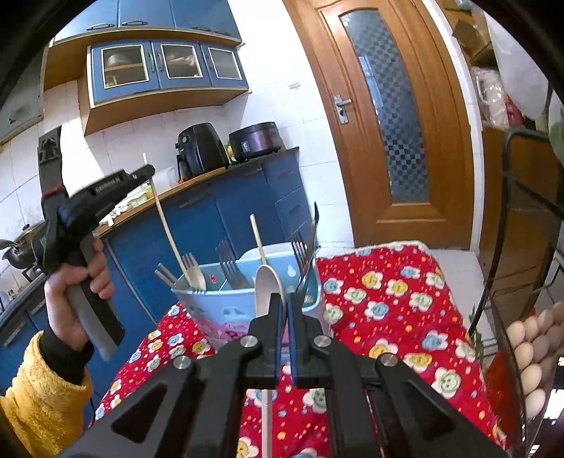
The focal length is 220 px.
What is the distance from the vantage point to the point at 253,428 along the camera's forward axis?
182 mm

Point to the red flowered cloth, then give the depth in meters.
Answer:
(388, 303), 0.311 meters

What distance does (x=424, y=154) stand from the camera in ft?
3.210

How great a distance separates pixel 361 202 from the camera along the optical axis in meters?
1.337

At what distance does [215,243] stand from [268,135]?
742 millimetres

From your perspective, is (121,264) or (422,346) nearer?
(422,346)

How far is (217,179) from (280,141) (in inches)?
23.57

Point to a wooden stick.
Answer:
[259,241]

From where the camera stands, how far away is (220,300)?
0.767ft

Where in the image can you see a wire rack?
(529, 197)

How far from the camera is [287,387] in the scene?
0.740 feet

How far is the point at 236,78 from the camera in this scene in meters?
1.151

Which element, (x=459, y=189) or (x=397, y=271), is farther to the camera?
(x=459, y=189)

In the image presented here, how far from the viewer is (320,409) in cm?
18.8

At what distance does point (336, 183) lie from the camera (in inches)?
54.77

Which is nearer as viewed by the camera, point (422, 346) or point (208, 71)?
point (422, 346)

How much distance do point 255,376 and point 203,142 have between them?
1148mm

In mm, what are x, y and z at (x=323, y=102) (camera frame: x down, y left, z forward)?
(-872, -252, 1103)

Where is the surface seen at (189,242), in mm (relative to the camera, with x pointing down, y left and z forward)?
(-6, 356, 774)

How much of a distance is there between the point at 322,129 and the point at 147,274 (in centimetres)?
125.4
